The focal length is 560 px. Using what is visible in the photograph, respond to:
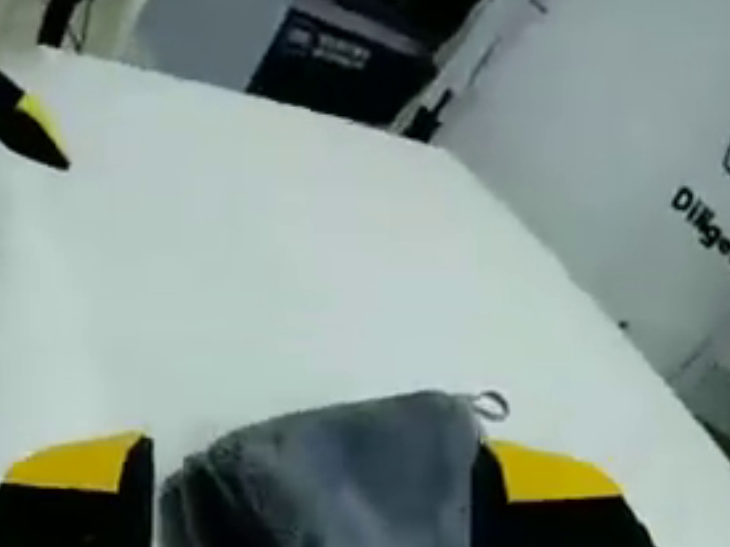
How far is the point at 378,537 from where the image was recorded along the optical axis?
0.23 m

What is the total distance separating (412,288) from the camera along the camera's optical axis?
576 mm

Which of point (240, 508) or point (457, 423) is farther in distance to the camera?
point (457, 423)

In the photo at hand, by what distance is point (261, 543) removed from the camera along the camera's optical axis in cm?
21.2

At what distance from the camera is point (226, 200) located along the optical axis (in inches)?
19.54

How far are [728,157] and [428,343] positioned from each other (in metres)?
2.24

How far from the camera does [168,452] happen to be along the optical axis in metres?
0.28

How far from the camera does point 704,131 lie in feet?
6.90

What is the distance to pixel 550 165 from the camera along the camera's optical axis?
2.51m

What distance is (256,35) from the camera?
6.735 feet

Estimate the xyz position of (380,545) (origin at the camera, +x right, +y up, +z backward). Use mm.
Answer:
(10, -118, -223)

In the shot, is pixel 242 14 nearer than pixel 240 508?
No

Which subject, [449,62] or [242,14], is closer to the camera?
[242,14]

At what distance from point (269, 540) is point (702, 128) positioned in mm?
2543

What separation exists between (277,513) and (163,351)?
159 mm

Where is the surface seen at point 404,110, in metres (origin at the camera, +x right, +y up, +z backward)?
(0.199, 0.770, -2.595)

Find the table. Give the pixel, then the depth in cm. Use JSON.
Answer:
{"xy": [216, 245], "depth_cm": 43.9}

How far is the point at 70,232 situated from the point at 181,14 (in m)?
2.46
